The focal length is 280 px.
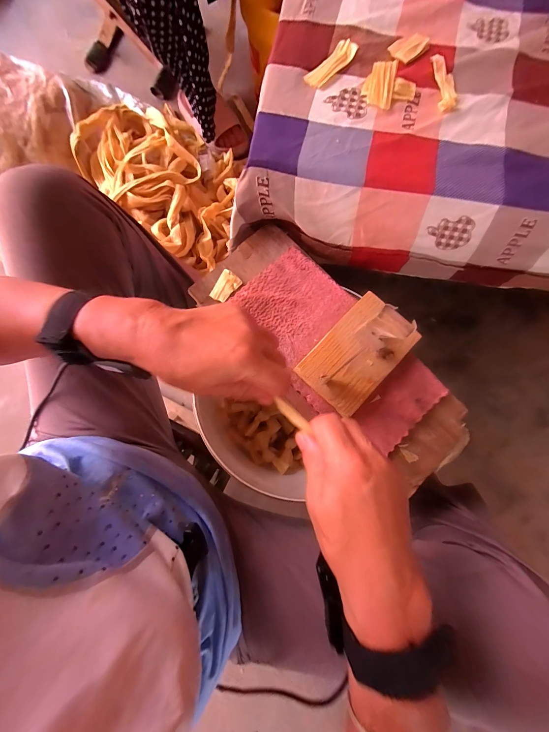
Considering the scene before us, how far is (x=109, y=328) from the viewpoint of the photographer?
21.3cm

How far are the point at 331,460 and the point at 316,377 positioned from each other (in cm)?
15.5

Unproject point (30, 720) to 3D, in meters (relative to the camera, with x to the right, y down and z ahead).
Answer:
(-0.115, 0.167, 0.133)

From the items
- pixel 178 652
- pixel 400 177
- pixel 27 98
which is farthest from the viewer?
pixel 27 98

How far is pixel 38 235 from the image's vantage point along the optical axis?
1.031 feet

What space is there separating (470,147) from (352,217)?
0.488 ft

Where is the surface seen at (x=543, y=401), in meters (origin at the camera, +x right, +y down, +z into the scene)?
(0.651, 0.085, 0.685)

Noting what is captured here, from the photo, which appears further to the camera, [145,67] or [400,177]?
[145,67]

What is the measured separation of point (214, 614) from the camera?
11.21 inches

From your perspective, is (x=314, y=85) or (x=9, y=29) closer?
(x=314, y=85)

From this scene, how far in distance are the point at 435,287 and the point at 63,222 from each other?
2.509 feet

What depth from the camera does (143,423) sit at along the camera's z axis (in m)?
0.40

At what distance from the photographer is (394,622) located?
6.61 inches

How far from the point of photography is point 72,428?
35.6 centimetres

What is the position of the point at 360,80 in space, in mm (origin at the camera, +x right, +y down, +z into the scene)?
(105, -345, 343)

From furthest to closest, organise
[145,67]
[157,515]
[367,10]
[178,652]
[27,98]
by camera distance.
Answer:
[145,67]
[27,98]
[367,10]
[157,515]
[178,652]

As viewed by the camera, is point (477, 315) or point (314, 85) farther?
point (477, 315)

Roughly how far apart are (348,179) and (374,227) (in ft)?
0.22

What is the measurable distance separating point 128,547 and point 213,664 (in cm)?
16.4

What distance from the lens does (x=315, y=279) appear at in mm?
391

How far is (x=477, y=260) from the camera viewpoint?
0.37 metres

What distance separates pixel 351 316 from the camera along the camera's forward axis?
36.5cm

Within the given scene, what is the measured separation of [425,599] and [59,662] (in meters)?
0.21
